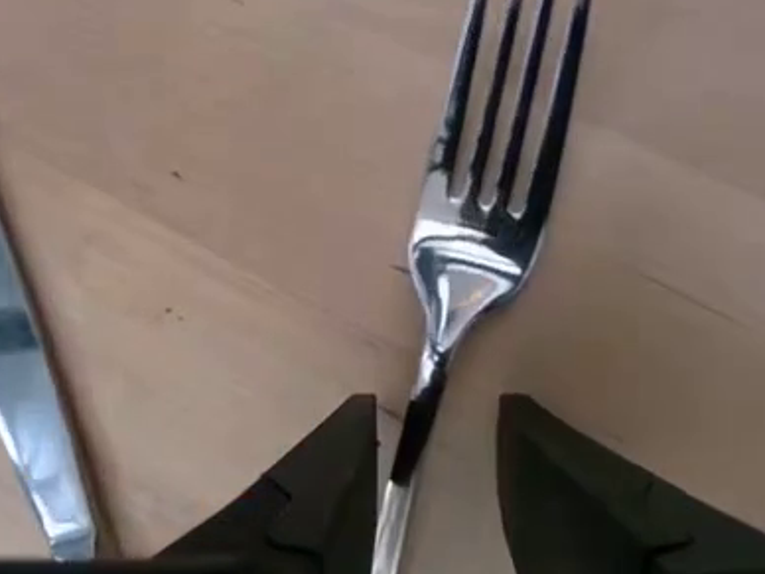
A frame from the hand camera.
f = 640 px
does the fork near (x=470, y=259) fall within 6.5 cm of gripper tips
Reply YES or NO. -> YES.
